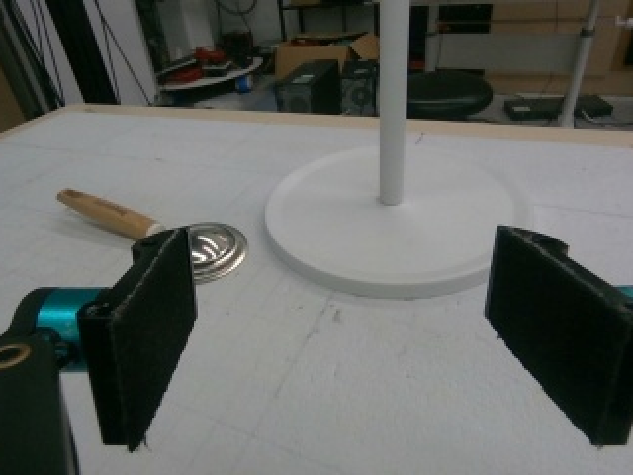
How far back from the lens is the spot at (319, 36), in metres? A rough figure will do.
2.91
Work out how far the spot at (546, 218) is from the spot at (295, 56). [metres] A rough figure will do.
2.64
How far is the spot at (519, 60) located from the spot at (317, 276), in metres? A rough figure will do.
1.89
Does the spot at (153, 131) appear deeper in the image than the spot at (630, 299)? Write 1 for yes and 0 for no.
1
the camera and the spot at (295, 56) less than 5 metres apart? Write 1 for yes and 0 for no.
1
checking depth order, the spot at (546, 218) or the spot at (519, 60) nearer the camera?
spot at (546, 218)
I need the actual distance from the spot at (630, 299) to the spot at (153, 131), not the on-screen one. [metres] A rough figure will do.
0.59
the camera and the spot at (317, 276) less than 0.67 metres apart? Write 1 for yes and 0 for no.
1
